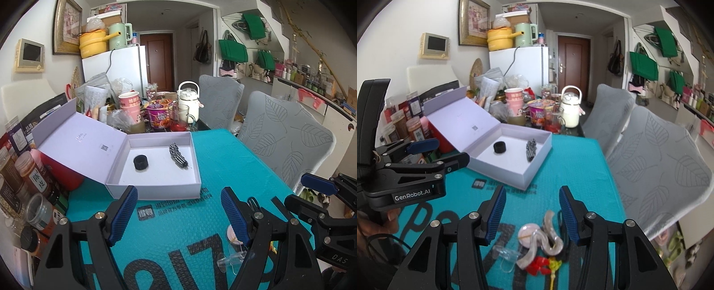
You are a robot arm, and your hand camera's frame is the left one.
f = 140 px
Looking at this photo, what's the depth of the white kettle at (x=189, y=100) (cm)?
58.0 cm

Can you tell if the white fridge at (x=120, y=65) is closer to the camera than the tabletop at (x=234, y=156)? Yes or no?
No

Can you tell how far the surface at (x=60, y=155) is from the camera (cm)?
24.8 cm

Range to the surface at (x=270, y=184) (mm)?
323 mm

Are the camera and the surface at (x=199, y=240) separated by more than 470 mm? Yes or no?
No

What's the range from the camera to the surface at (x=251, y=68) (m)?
1.797 m

